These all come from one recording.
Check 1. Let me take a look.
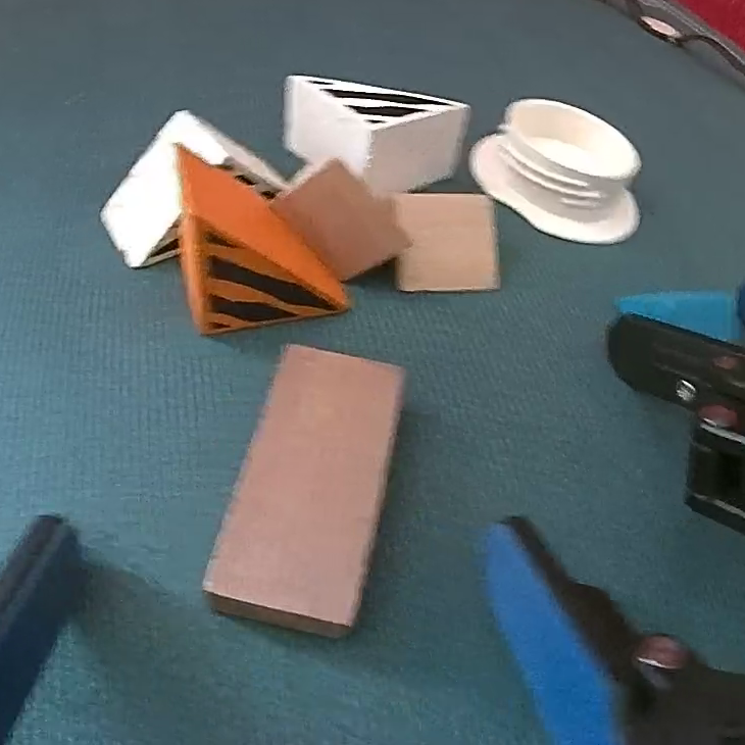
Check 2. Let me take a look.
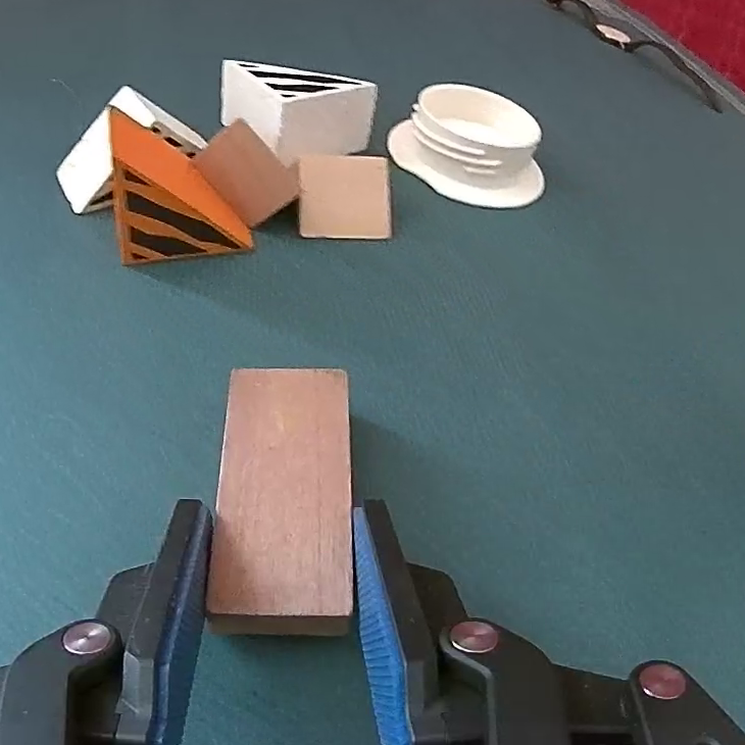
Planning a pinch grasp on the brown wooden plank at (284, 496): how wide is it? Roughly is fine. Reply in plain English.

Approximately 27 millimeters.

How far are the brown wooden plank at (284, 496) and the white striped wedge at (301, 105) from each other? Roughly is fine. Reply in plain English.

My estimate is 141 millimeters.

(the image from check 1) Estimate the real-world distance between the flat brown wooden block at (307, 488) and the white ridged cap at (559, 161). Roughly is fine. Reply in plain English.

Roughly 136 millimeters in a straight line.

